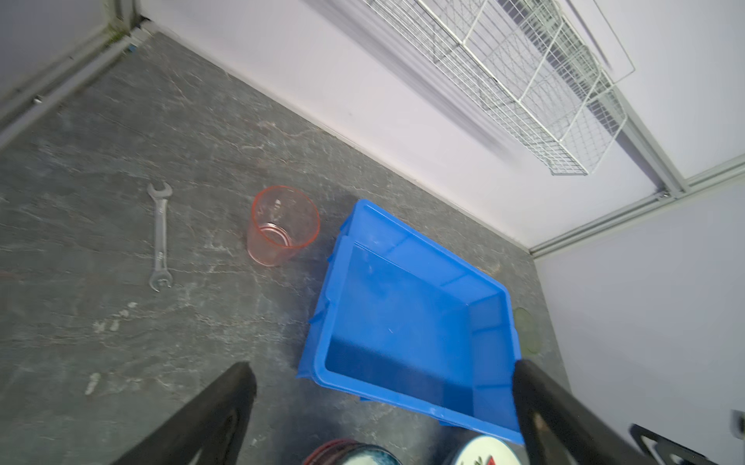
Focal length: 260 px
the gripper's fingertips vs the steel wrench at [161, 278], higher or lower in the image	Lower.
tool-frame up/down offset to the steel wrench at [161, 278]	95 millimeters down.
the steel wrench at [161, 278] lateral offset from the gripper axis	246 millimeters to the left.
